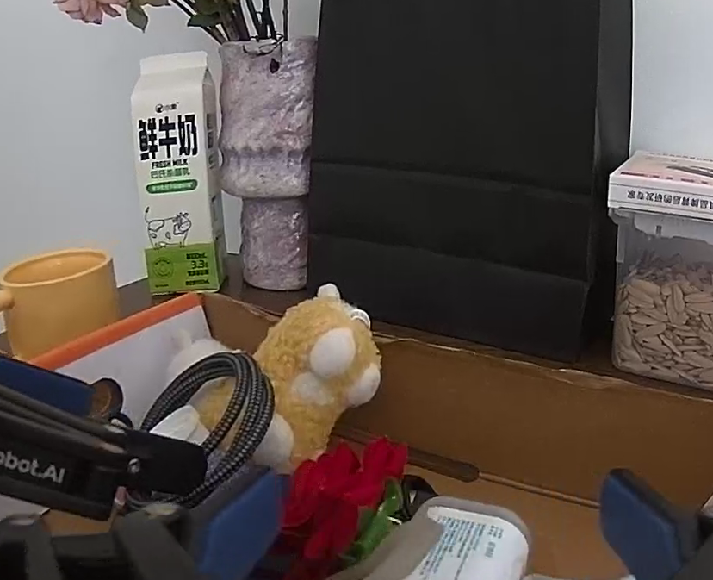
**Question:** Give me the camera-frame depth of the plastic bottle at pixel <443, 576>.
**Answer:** 16.5 centimeters

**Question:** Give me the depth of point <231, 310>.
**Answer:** 38.5 centimeters

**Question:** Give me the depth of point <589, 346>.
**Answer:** 46.7 centimeters

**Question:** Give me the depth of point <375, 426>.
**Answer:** 34.9 centimeters

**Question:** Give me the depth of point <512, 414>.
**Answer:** 29.9 centimeters

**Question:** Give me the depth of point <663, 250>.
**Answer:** 39.4 centimeters

